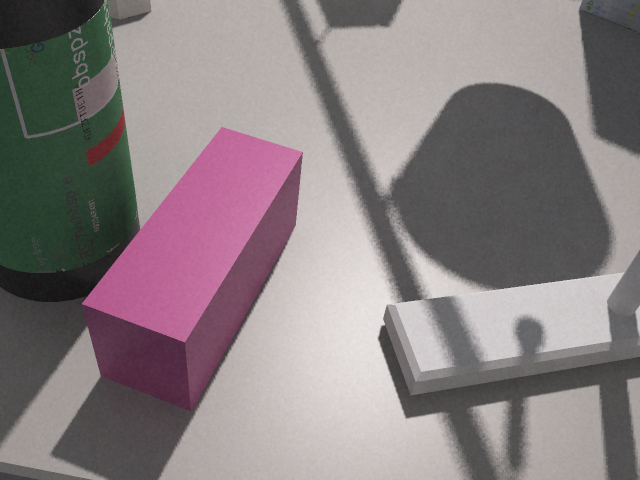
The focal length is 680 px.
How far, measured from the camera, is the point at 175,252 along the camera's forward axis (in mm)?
199

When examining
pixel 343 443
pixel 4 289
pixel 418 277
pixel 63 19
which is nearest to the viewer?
pixel 63 19

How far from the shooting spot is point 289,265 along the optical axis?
0.25m

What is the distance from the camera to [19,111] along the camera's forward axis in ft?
0.56

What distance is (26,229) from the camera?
0.20 metres

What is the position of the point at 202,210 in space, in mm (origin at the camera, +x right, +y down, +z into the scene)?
(-37, -9, 212)

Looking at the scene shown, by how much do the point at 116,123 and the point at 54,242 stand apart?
41mm

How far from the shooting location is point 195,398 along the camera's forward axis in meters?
0.20

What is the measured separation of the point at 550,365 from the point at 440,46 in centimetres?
20.2

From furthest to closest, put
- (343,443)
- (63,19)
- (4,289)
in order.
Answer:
1. (4,289)
2. (343,443)
3. (63,19)

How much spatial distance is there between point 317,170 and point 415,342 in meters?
0.10

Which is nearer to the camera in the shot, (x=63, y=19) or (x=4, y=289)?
(x=63, y=19)

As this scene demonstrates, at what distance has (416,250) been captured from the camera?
0.26 m

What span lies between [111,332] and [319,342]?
0.07 metres

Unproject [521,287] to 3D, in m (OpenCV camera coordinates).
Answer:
(0.070, 0.016, 0.235)

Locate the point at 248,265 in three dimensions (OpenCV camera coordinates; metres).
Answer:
(-0.023, 0.008, 0.214)

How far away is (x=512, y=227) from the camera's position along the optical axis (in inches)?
10.73

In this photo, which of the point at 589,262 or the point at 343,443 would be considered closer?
the point at 343,443

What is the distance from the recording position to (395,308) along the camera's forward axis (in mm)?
224

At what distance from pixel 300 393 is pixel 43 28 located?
12.6cm

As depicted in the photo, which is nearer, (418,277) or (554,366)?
(554,366)

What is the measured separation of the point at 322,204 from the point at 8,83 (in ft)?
0.44

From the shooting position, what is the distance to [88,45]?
174mm
